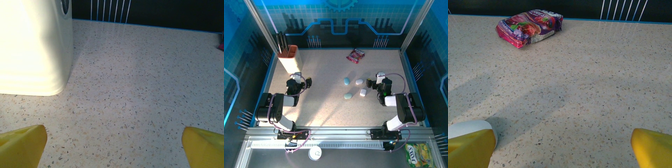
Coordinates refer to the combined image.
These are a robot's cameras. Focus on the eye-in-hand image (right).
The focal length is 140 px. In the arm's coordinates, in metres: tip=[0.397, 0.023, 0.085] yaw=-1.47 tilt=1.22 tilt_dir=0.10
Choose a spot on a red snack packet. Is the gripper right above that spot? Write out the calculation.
Red snack packet: pixel (530, 28)
Spot straight below the gripper: (562, 165)
Offset right in the image ≈ -0.064 m
Offset up in the image ≈ 0.234 m
Image right, in the arm's axes = (cos(yaw), sin(yaw)) = (cos(-1.47), sin(-1.47)) = (0.101, -0.995)
Image up, in the arm's axes = (-sin(yaw), cos(yaw)) = (0.995, 0.101)
Move = offset right * image right + offset up * image up = -0.064 * (0.101, -0.995) + 0.234 * (0.995, 0.101) = (0.226, 0.087) m
New position = tip + move = (0.397, 0.023) + (0.226, 0.087) = (0.623, 0.110) m
Distance to move = sqrt(0.226^2 + 0.087^2) = 0.242 m
Lined up (within 0.02 m)? 0.242 >= 0.02, so no
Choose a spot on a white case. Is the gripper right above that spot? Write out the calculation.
White case: pixel (465, 126)
Spot straight below the gripper: (562, 165)
Offset right in the image ≈ -0.107 m
Offset up in the image ≈ 0.031 m
Image right, in the arm's axes = (cos(yaw), sin(yaw)) = (cos(-1.47), sin(-1.47)) = (0.101, -0.995)
Image up, in the arm's axes = (-sin(yaw), cos(yaw)) = (0.995, 0.101)
Move = offset right * image right + offset up * image up = -0.107 * (0.101, -0.995) + 0.031 * (0.995, 0.101) = (0.020, 0.110) m
New position = tip + move = (0.397, 0.023) + (0.020, 0.110) = (0.417, 0.133) m
Distance to move = sqrt(0.020^2 + 0.110^2) = 0.112 m
Lined up (within 0.02 m)? 0.112 >= 0.02, so no
